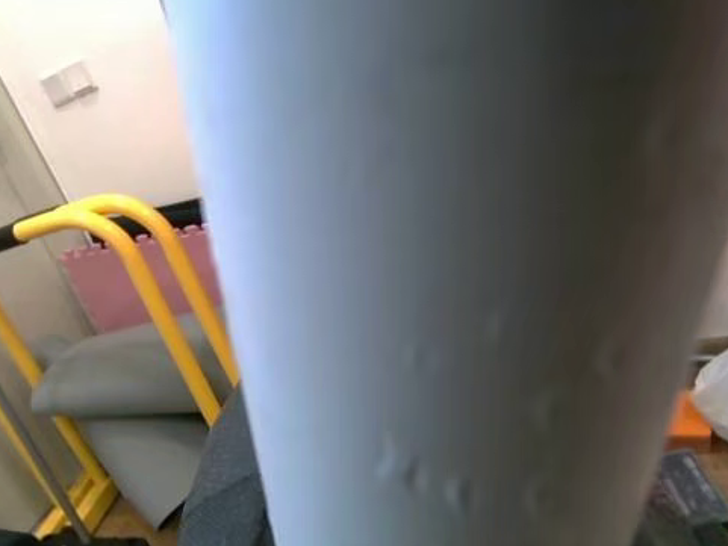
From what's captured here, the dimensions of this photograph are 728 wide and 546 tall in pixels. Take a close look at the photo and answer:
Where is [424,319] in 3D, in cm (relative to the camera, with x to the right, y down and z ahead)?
(0.4, 0.3, 4.7)

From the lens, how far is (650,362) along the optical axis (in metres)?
0.051

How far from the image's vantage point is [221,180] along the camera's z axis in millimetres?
49

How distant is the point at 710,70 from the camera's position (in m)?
0.042

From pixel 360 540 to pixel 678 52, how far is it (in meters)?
0.047

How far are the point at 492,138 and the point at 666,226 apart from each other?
0.015 m

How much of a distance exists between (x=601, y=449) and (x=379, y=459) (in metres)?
0.018

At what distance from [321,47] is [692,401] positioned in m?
1.261

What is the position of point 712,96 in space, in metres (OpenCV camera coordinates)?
(0.024, -0.012, 0.043)

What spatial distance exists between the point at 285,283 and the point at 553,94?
0.024m

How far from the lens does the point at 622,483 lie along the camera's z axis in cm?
5.6

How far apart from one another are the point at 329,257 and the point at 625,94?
23mm

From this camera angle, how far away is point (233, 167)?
47mm

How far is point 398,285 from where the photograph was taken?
46 millimetres

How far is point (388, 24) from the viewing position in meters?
0.040

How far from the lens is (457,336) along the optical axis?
0.047 meters

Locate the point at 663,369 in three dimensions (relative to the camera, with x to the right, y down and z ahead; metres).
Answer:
(0.024, 0.008, 0.052)

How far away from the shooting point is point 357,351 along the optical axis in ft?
0.160
